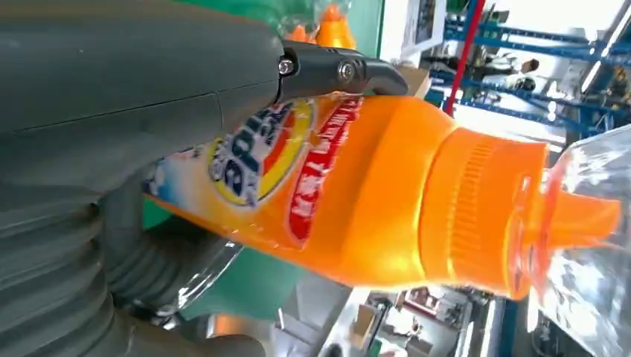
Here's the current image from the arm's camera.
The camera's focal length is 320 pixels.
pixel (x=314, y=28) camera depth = 19 in.
